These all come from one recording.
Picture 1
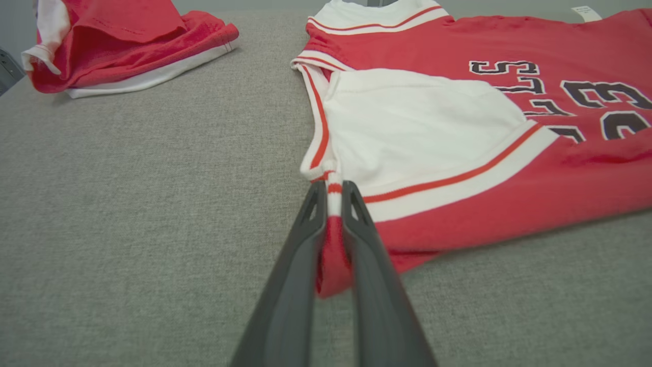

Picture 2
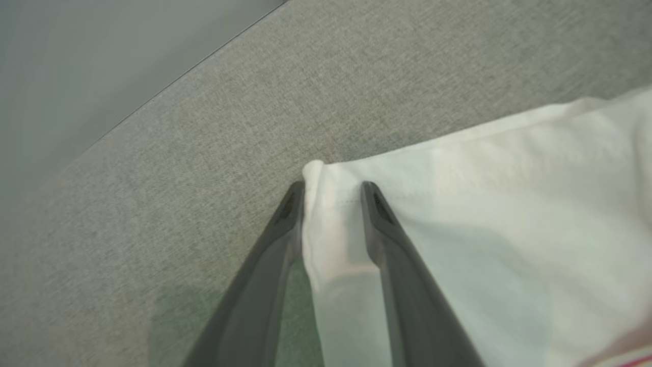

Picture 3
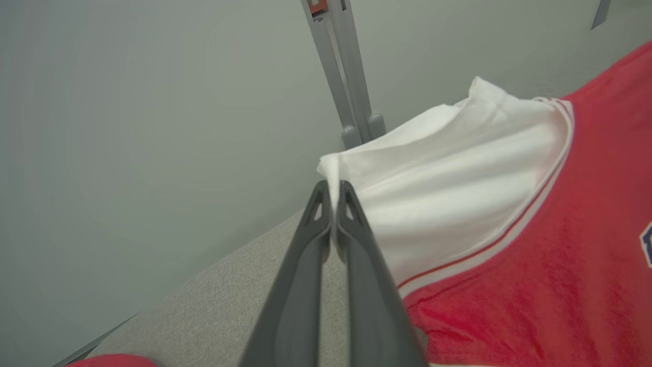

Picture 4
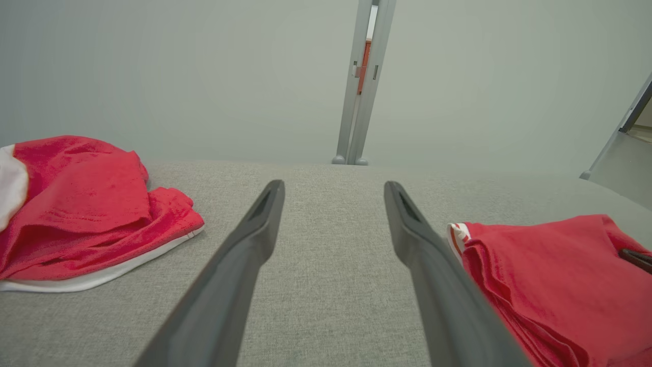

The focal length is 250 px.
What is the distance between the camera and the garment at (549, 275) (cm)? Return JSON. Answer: {"value_cm": 21.6}
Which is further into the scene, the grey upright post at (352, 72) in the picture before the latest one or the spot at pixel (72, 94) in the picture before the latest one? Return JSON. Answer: {"value": "grey upright post at (352, 72) in the picture before the latest one"}
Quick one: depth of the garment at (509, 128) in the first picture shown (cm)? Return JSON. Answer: {"value_cm": 15.7}
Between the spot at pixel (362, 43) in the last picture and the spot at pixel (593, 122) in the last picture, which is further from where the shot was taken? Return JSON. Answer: {"value": "spot at pixel (593, 122) in the last picture"}
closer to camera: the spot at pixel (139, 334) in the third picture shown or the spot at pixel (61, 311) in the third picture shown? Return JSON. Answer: {"value": "spot at pixel (139, 334) in the third picture shown"}
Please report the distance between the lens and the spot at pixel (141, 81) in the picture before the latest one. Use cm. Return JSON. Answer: {"value_cm": 36.9}
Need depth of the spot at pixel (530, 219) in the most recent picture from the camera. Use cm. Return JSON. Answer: {"value_cm": 33.2}
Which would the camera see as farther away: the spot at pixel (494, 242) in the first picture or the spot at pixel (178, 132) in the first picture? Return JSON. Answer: {"value": "spot at pixel (178, 132) in the first picture"}
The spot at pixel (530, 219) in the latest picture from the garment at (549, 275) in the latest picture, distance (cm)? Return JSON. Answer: {"value_cm": 14.3}
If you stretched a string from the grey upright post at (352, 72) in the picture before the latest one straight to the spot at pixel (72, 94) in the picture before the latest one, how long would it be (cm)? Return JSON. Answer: {"value_cm": 45.9}
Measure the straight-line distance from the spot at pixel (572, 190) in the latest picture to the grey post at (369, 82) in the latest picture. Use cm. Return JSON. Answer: {"value_cm": 48.7}
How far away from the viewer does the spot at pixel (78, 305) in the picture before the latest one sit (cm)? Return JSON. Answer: {"value_cm": 54.6}
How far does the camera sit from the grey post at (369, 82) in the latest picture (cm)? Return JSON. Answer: {"value_cm": 64.5}
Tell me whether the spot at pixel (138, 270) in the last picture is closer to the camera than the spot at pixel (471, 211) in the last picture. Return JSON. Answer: {"value": true}
